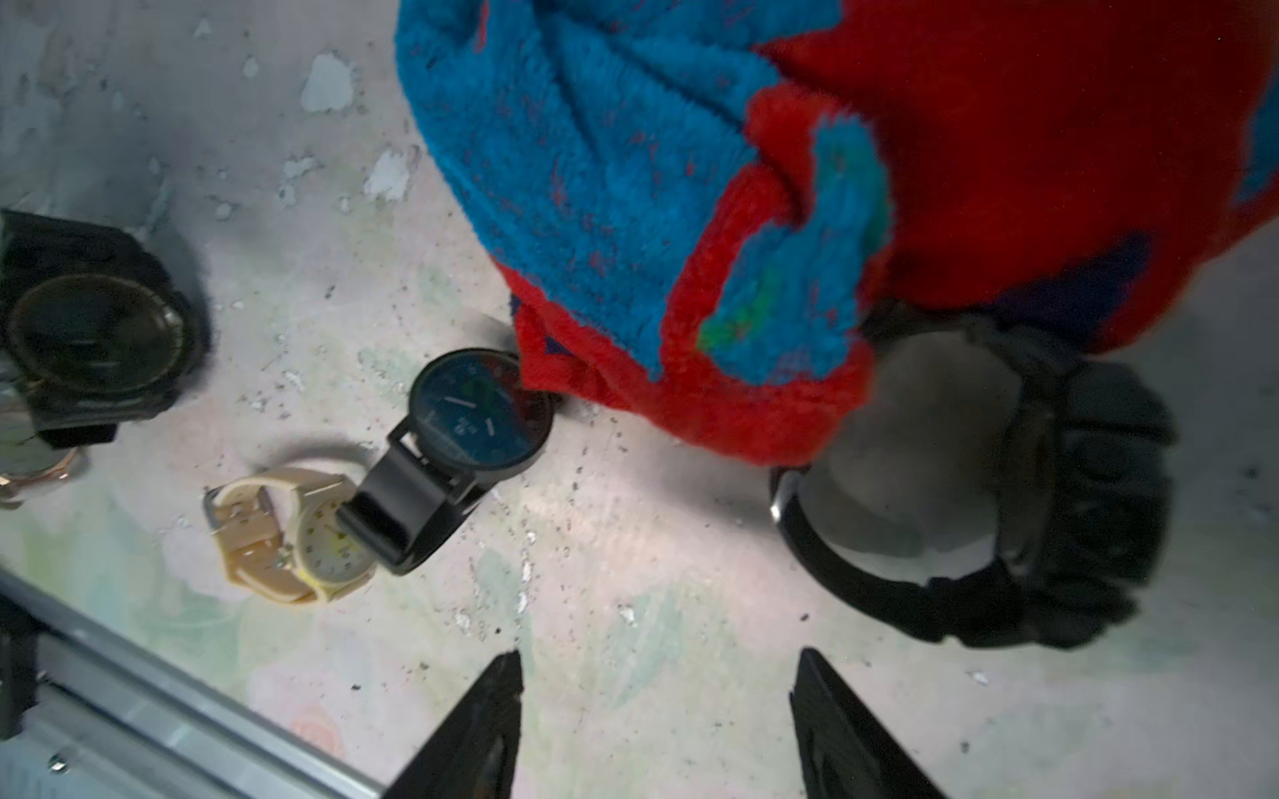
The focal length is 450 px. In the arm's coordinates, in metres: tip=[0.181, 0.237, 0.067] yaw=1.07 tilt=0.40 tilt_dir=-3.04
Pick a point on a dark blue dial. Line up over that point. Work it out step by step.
Dark blue dial: pixel (481, 421)
Going straight down, the gripper lands at: (689, 551)
Gap right in the image: about -0.056 m
Gap up in the image: about 0.044 m
Image right, in the arm's axes = (cos(yaw), sin(yaw)) = (cos(1.07), sin(1.07)) = (0.480, 0.877)
Image up, in the arm's axes = (-sin(yaw), cos(yaw)) = (-0.877, 0.480)
Move = gap right * image right + gap up * image up = -0.056 * (0.480, 0.877) + 0.044 * (-0.877, 0.480) = (-0.065, -0.028) m
Goal = tip + move = (0.181, 0.237) + (-0.065, -0.028) = (0.116, 0.209) m
Distance to move = sqrt((-0.065)^2 + (-0.028)^2) = 0.071 m
Lined up already (within 0.02 m)? 0.071 >= 0.02, so no
